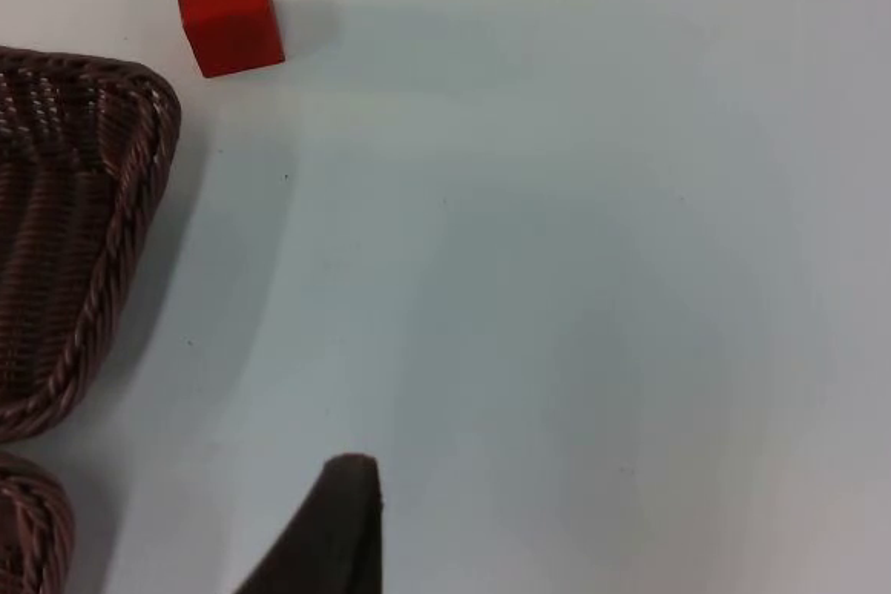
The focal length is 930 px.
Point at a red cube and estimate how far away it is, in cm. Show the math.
Pixel: (227, 6)
Edge pixels: (181, 19), (272, 0)
Apparent size = √((272 - 181)² + (19 - 0)²) = 93 px
Real size ≈ 5.0 cm
Depth = focal length × real size / apparent size = 930 × 5.0 / 93 = 50.0 cm
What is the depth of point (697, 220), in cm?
49.3
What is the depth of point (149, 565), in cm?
42.7
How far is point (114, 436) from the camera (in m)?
0.46
